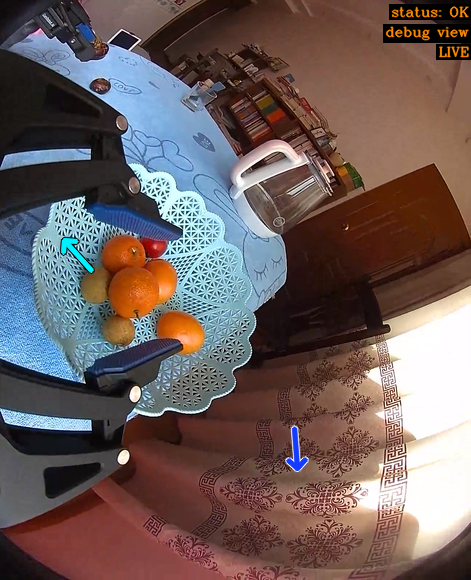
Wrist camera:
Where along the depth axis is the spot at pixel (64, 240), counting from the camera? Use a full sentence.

From where the picture was taken, the spot at pixel (64, 240) is about 12.6 cm away.

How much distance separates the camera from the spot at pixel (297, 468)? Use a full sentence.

The spot at pixel (297, 468) has a depth from the camera of 36.0 cm.

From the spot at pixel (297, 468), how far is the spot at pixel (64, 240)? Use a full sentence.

As the crow flies, the spot at pixel (297, 468) to the spot at pixel (64, 240) is 56.4 cm.

